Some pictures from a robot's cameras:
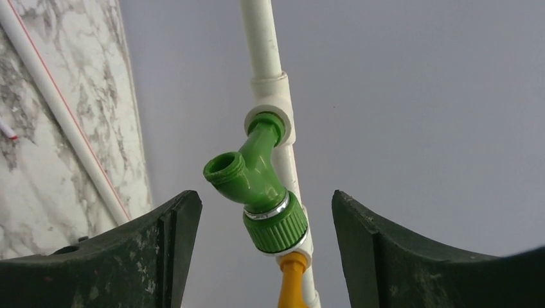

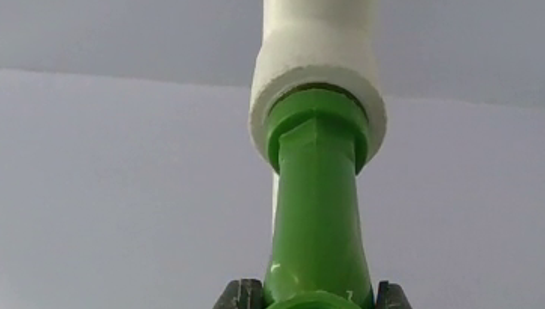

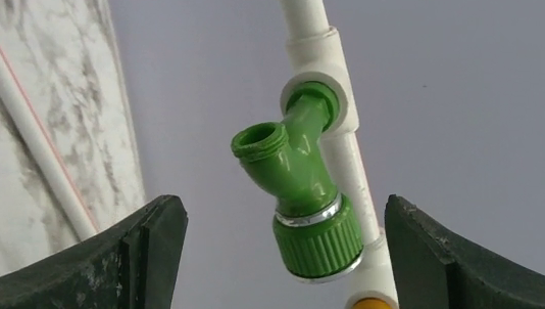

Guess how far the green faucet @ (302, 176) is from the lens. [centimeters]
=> approximately 17.0 centimetres
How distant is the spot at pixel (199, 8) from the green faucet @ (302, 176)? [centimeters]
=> approximately 65.3 centimetres
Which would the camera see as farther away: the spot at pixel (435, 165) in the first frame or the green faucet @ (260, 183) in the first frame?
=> the spot at pixel (435, 165) in the first frame
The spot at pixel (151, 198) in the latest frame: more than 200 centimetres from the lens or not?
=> no
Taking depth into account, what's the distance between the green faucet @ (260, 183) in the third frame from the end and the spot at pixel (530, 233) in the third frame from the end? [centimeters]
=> approximately 76.9 centimetres
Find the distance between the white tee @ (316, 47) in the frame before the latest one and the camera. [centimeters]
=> approximately 17.5 centimetres
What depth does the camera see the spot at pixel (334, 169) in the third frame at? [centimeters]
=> approximately 28.6 centimetres
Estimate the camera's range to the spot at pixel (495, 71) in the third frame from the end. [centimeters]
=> approximately 60.2 centimetres
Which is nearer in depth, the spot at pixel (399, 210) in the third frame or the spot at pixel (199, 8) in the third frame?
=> the spot at pixel (399, 210) in the third frame
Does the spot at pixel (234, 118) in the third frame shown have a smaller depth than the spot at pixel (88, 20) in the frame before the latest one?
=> yes
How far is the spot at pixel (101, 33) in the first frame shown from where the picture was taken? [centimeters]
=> approximately 60.7 centimetres
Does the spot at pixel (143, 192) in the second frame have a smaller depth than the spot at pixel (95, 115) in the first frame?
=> no
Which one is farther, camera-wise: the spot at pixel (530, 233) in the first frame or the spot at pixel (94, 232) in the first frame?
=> the spot at pixel (530, 233) in the first frame
